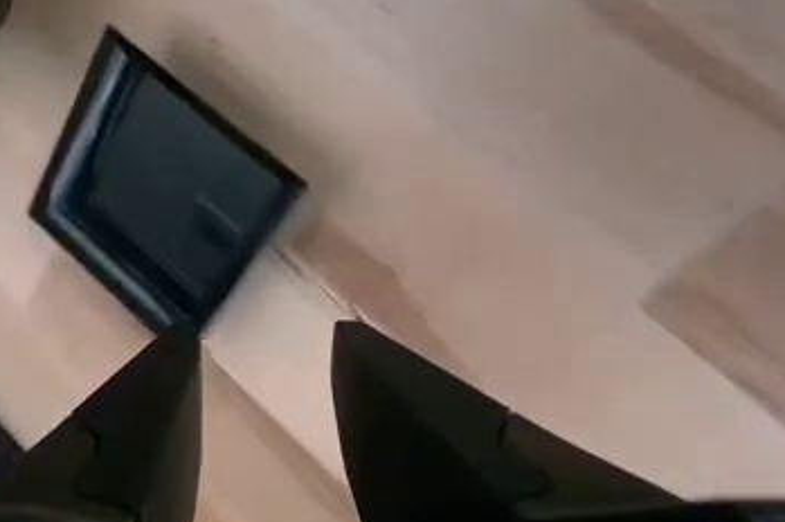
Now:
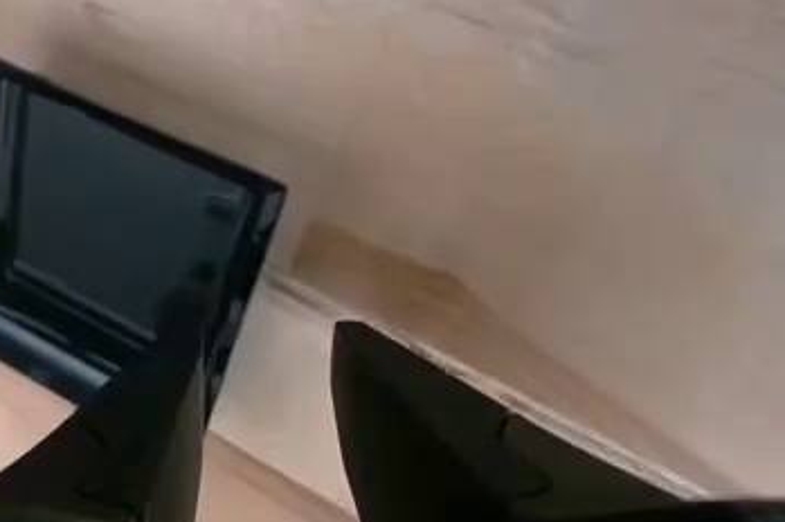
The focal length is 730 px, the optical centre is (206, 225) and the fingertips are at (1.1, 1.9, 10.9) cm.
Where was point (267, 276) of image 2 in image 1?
[273, 243]
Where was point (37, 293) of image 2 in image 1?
[103, 215]
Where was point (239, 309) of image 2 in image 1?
[246, 262]
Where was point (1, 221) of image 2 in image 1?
[95, 160]
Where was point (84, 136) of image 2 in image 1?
[176, 117]
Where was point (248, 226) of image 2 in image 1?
[272, 205]
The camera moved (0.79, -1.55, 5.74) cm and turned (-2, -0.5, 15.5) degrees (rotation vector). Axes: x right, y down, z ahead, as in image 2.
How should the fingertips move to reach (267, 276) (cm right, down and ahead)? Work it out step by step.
Same point in image 1: (273, 243)
Lens distortion: small
With the camera's turn undone = (273, 243) rotated by (2, 0.5, -15.5) degrees = (278, 198)
Parallax in y = 198 - 276 = -78 px
Pixels from centre = 198 - 225 = -27 px
Depth = (focal length × move down - pixels from centre × move ahead) / parallax = (730 × (-1.55) - (-27) × 5.74) / (-78) = (-1131.5 - (-154.98)) / (-78) = -976.52 / (-78) = 12.5 cm
Right of the camera = (x - centre x) × depth / focal length = (267 - 206) × 12.5 / 730 = 1.0 cm
Down from the camera = (y - centre y) × depth / focal length = (276 - 225) × 12.5 / 730 = 0.9 cm
Offset = (right, down, depth) - fingertips = (1.0, 0.9, 12.5) - (1.1, 1.9, 10.9) = (-0.1, -1.0, 1.6) cm
Would closing now pinch that exact spot? no
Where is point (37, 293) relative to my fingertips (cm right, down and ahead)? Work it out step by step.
Same point in image 1: (103, 215)
Lens distortion: small
With the camera's turn undone = (103, 215) rotated by (2, 0.5, -15.5) degrees = (107, 217)
Parallax in y = 217 - 293 = -76 px
Pixels from centre = 217 - 225 = -8 px
Depth = (focal length × move down - pixels from centre × move ahead) / parallax = (730 × (-1.55) - (-8) × 5.74) / (-76) = (-1131.5 - (-45.92)) / (-76) = -1085.58 / (-76) = 14.3 cm
Right of the camera = (x - centre x) × depth / focal length = (37 - 206) × 14.3 / 730 = -3.3 cm
Down from the camera = (y - centre y) × depth / focal length = (293 - 225) × 14.3 / 730 = 1.3 cm
Offset = (right, down, depth) - fingertips = (-3.3, 1.3, 14.3) - (1.1, 1.9, 10.9) = (-4.4, -0.6, 3.4) cm
Would closing now pinch that exact spot? no
